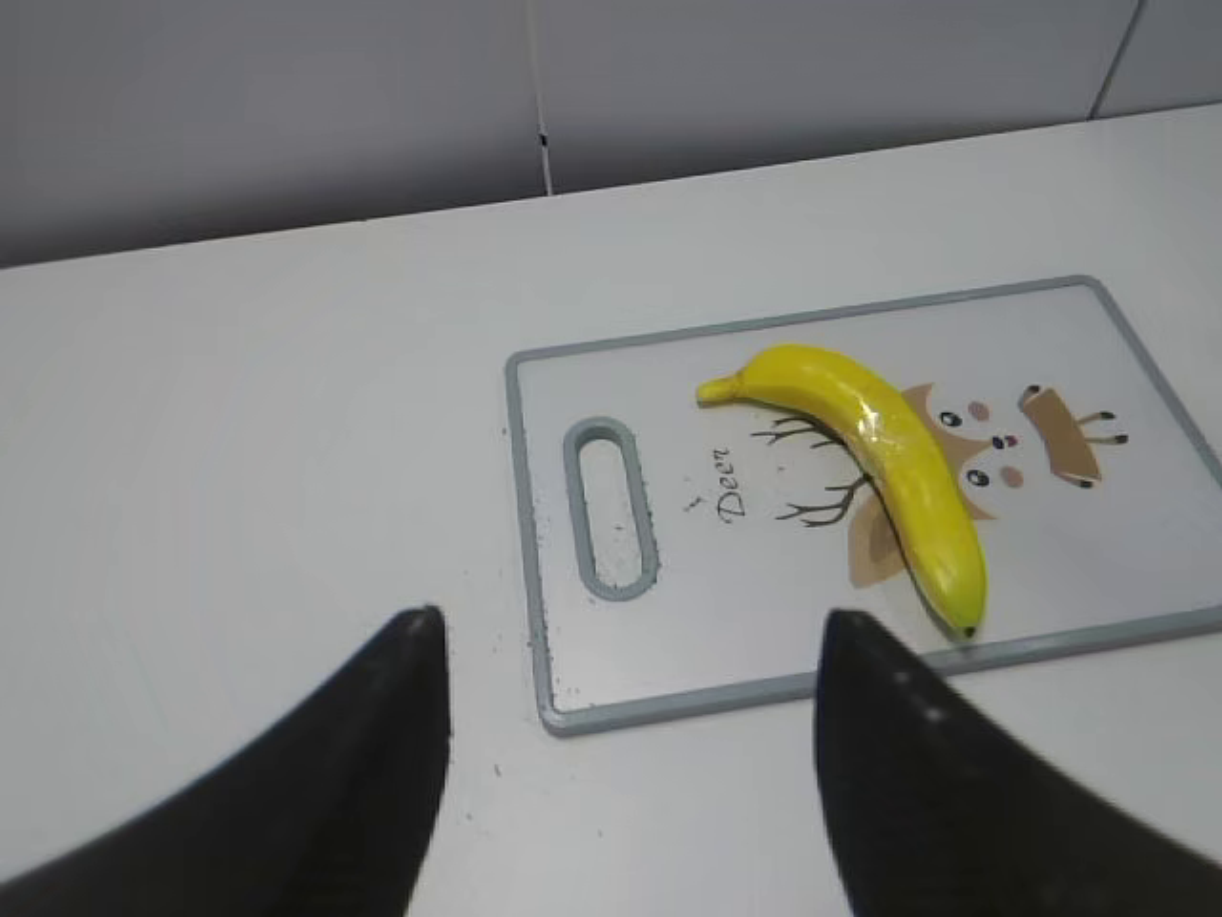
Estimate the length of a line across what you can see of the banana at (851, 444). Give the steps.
Real size ≈ 16.1 cm
Endpoints: (754, 357), (984, 564)
Size in the image = √((984 − 754)² + (564 − 357)²) = 309 px
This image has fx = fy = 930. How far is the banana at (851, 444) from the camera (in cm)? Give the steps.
Distance from the camera = focal length × real size / size in the image = 930 × 16.1 / 309 = 48.5 cm
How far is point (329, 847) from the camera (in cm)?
7.7
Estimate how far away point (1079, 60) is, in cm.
63.5
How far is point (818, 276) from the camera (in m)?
0.584
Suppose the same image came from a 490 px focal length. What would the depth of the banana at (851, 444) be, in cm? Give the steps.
Distance from the camera = focal length × real size / size in the image = 490 × 16.1 / 309 = 25.5 cm
